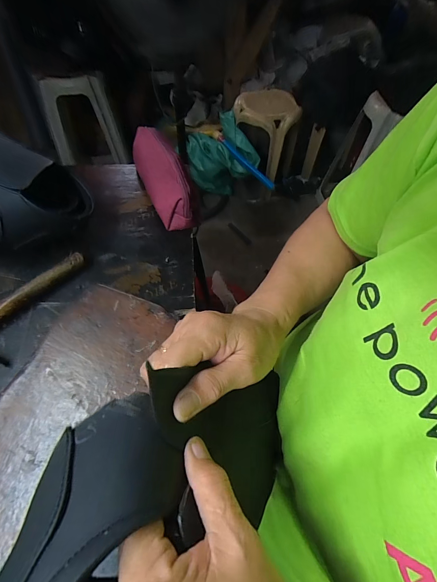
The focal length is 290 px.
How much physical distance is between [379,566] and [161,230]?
42.7 centimetres

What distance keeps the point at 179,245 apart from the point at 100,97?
1.48 meters

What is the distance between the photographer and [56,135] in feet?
5.01

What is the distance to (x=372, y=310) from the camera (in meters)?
0.19

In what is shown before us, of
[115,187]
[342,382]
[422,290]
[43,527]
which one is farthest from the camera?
[115,187]

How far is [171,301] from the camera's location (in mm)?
380

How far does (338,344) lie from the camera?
0.688ft

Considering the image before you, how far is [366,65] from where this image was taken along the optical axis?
1.31 meters

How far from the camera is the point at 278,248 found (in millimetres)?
1392

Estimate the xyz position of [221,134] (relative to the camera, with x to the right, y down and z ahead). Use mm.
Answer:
(14, -806, 1468)

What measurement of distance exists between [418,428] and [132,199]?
1.600 ft

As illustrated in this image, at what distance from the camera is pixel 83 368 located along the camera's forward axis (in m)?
0.31

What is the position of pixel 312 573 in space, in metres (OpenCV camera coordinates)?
(0.085, 0.255, 0.257)

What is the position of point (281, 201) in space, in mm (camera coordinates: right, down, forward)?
(355, -508, 1617)

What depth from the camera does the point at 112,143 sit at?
64.69 inches

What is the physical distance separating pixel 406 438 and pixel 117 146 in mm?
1898

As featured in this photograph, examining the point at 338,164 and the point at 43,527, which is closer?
the point at 43,527

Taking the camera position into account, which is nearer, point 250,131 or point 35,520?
point 35,520

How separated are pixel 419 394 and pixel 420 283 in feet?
0.21

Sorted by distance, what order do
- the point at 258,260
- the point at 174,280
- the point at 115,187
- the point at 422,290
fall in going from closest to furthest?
the point at 422,290 < the point at 174,280 < the point at 115,187 < the point at 258,260

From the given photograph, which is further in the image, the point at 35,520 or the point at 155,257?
the point at 155,257

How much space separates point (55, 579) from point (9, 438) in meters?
0.20

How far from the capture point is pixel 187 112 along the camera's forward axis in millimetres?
1569
